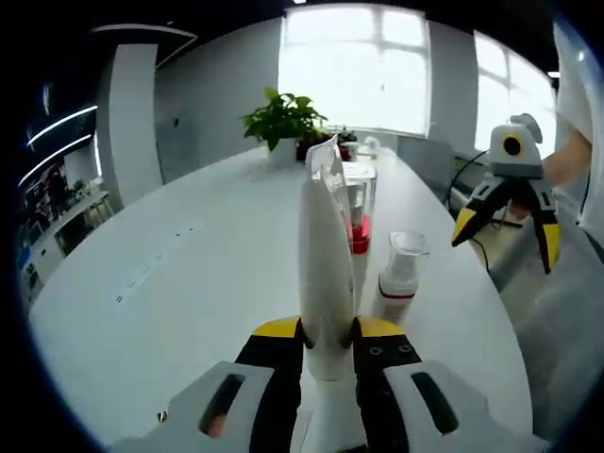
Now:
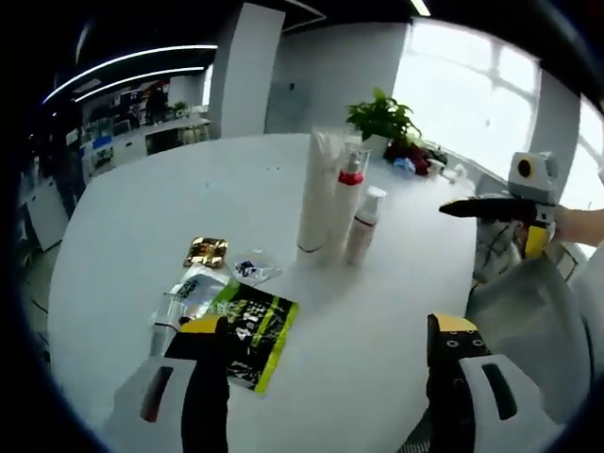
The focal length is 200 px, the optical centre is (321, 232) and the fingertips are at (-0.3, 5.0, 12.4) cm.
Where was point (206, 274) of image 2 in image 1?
out of view
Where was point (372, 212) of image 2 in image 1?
[405, 279]
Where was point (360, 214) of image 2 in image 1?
[392, 290]
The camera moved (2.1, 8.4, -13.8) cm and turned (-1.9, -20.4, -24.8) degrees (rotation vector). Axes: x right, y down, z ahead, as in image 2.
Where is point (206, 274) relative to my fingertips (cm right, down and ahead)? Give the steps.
Match in image 1: out of view, so can't triangulate
Depth ≈ 23.2 cm
Right of the camera ≈ -15.4 cm
Down from the camera ≈ 5.6 cm
From the fingertips = (right, down, depth) - fingertips = (-15.4, 5.6, 23.2) - (-0.3, 5.0, 12.4) = (-15.1, 0.6, 10.8) cm
Between the fingers? no
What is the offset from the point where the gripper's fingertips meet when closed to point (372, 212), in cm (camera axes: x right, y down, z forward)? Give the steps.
Match in image 1: (405, 279)
Lens distortion: small
Corrected for the turn = (405, 279) rotated by (1.9, 20.4, 24.8) degrees = (468, 337)
Parallax in y = 337 - 212 = 125 px
Pixels from centre = 337 - 232 = 105 px
Depth = (focal length × move down - pixels from centre × move ahead) / parallax = (200 × 8.4 - 105 × (-13.8)) / 125 = (1680 - (-1449)) / 125 = 3129 / 125 = 25.0 cm
Right of the camera ≈ 6.6 cm
Down from the camera ≈ -2.5 cm
From the fingertips = (right, down, depth) - fingertips = (6.6, -2.5, 25.0) - (-0.3, 5.0, 12.4) = (6.9, -7.5, 12.6) cm
Between the fingers? no
